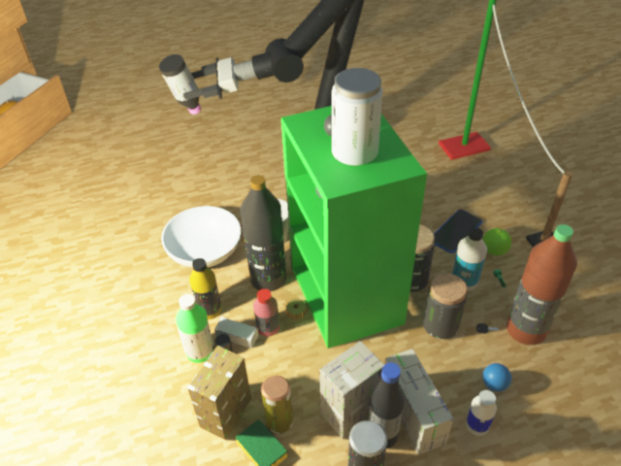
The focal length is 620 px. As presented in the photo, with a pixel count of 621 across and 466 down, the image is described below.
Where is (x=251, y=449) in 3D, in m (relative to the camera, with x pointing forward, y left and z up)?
(1.175, 0.111, -0.406)

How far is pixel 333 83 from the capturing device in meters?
1.587

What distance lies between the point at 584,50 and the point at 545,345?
1.304m

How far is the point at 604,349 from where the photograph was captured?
52.76 inches

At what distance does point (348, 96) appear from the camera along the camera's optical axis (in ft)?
3.282

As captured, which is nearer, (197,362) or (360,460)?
(360,460)

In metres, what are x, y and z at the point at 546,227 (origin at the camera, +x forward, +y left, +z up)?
(1.514, -0.573, 0.013)

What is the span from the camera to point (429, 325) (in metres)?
1.353

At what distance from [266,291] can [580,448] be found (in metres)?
0.685

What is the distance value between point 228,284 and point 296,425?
15.69 inches

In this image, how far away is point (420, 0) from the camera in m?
2.492

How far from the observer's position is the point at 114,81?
83.67 inches

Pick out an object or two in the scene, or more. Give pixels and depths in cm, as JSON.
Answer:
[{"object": "bottle", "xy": [179, 81], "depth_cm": 144.1}, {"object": "box", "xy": [220, 392], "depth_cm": 111.8}, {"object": "phone", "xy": [455, 230], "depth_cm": 158.6}]

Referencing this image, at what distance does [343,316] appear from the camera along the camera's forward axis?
1295 millimetres

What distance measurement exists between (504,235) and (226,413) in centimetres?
77.6

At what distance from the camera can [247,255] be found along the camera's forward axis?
1.411 metres

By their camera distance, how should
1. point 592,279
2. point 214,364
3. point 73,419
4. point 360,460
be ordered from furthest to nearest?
point 592,279 → point 73,419 → point 214,364 → point 360,460

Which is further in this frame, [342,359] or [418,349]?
[418,349]
